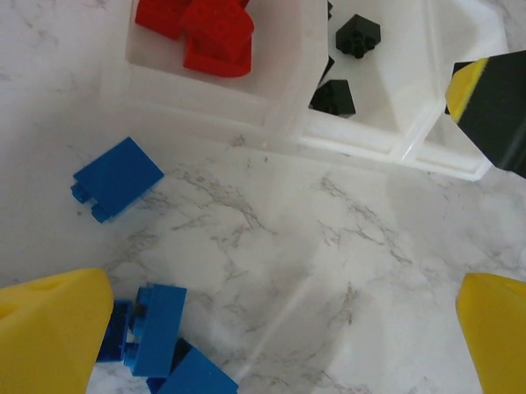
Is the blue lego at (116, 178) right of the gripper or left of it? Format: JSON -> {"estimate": "left"}
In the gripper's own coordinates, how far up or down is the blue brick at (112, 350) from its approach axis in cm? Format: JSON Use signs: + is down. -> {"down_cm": 9.8}
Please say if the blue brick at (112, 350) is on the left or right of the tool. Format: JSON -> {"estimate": "left"}
